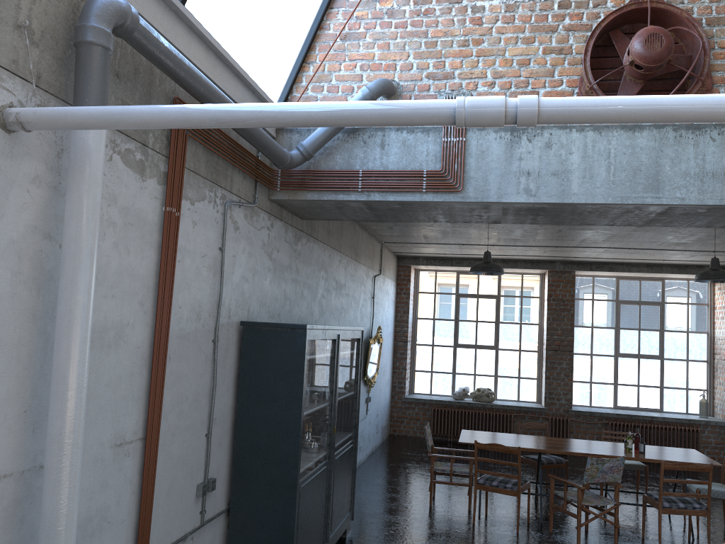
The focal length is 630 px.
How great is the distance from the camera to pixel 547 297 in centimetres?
1326

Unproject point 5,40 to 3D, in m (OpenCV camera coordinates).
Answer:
(-1.50, -0.97, 2.64)

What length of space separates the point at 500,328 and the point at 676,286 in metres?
3.83

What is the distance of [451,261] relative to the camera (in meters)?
13.6

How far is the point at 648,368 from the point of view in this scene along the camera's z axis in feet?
44.2

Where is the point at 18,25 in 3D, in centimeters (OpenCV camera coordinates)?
(-148, -106, 271)

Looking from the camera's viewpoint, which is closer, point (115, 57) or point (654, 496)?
point (115, 57)

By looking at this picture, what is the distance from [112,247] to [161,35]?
53.8 inches

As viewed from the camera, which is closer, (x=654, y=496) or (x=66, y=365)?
(x=66, y=365)

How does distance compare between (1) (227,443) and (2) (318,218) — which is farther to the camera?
(2) (318,218)

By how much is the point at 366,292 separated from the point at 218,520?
5924mm

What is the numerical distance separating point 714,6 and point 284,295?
15.1ft

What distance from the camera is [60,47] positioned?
2973 mm

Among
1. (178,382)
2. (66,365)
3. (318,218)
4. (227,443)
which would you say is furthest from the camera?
(318,218)

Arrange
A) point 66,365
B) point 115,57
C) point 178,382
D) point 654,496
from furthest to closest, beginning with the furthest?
point 654,496 > point 178,382 > point 115,57 > point 66,365

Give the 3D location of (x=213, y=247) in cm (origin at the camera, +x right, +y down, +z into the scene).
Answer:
(-111, -18, 468)

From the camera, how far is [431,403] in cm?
1352

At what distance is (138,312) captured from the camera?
12.2ft

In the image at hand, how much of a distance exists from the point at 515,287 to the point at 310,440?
9667 mm

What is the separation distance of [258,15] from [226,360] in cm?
275

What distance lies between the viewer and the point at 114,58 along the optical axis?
3393mm

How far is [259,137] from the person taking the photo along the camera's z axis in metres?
4.76

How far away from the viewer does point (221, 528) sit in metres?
5.00
